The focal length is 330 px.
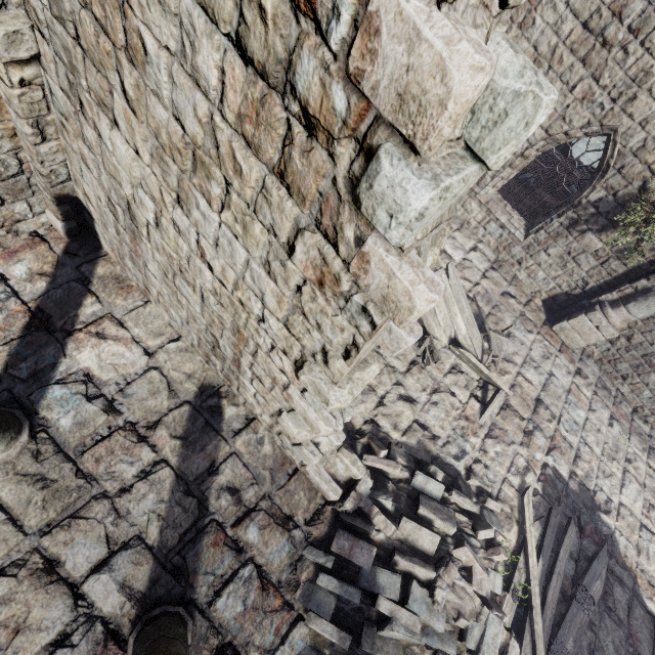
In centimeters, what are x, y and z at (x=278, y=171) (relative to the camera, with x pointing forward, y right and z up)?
(214, -32, 102)

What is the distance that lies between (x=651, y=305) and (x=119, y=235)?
12351mm

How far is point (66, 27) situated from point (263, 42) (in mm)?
2583

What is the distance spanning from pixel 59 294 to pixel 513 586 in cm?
986

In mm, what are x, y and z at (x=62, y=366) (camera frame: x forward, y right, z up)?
(5043, -4074, -607)

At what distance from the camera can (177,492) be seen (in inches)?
197

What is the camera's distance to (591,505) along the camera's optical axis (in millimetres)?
8297

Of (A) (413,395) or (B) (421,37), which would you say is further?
(A) (413,395)

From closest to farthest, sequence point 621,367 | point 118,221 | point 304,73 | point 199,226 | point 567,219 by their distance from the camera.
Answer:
point 304,73, point 199,226, point 118,221, point 567,219, point 621,367

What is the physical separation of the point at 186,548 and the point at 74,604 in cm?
134

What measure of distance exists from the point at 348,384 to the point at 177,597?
4.09m

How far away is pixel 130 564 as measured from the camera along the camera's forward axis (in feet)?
14.7

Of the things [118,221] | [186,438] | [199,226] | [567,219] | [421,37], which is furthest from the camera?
[567,219]

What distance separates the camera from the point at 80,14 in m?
2.67

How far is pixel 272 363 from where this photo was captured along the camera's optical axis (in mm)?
3932

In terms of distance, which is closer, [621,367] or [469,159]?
[469,159]

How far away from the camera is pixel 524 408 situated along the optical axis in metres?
8.67

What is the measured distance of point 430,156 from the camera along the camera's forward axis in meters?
1.43

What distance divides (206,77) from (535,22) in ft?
31.7

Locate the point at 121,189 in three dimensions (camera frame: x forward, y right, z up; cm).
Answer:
(395, -249, 166)

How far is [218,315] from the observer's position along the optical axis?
4168mm

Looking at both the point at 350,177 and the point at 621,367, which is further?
the point at 621,367

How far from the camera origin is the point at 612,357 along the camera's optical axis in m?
10.6
